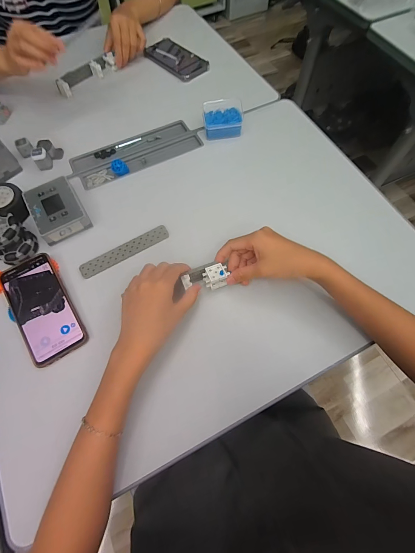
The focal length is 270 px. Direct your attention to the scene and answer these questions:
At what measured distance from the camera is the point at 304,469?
34.9 cm

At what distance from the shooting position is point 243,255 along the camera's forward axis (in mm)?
417

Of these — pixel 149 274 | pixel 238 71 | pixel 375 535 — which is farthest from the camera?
pixel 238 71

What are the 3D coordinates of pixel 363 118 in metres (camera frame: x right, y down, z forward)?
(0.690, -0.702, 1.205)

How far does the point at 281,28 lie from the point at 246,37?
0.217 metres

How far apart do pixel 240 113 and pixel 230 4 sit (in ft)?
6.332

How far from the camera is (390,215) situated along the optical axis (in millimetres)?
481

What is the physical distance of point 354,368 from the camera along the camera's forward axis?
900mm

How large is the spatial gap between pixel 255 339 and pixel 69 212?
35.6cm

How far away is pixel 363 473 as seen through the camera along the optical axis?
0.960ft

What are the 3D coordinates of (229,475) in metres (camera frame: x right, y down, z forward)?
(0.034, 0.305, 0.417)

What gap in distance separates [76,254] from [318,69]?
1.364 metres

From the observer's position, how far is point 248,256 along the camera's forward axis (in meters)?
0.419

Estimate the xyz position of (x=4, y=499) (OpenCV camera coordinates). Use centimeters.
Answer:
(-23.4, 25.7, 31.3)

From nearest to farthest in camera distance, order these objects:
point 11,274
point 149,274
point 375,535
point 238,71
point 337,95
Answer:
point 375,535, point 149,274, point 11,274, point 238,71, point 337,95

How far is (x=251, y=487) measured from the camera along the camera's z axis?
15.00 inches

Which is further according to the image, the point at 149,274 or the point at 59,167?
the point at 59,167

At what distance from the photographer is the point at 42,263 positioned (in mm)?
415

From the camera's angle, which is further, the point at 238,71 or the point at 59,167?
the point at 238,71

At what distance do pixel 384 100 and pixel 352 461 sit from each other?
1.328 meters

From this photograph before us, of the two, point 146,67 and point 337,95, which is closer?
point 146,67

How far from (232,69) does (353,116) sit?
0.888m

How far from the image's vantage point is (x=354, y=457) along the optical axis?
12.42 inches
